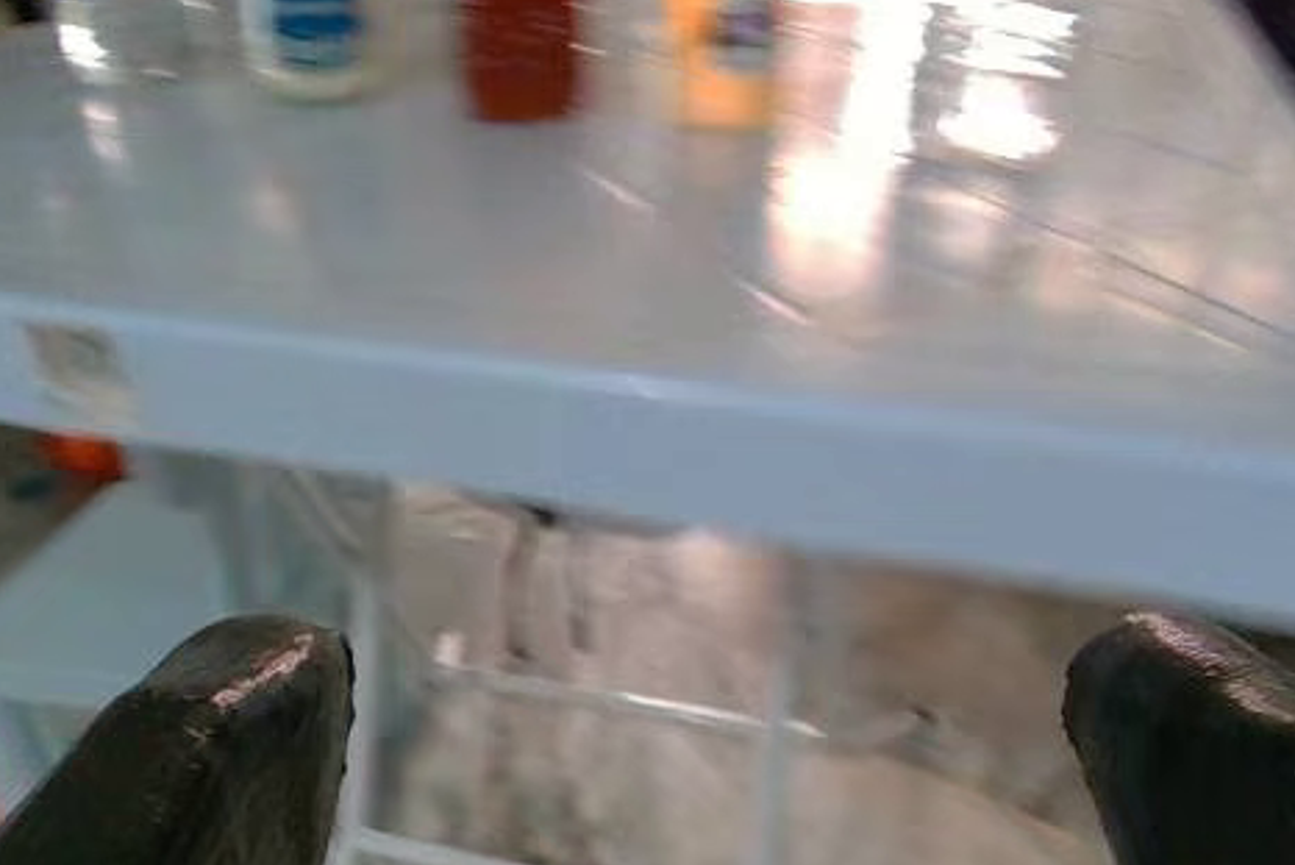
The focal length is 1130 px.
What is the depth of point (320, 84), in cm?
53.8
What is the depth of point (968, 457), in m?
0.270
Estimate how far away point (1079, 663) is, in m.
0.101
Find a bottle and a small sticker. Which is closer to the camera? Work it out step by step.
Bottle: pixel (312, 1), depth ~ 52.7 cm
Small sticker: pixel (76, 371), depth ~ 34.2 cm
Compare the depths: 34.2 < 52.7
Closer: small sticker
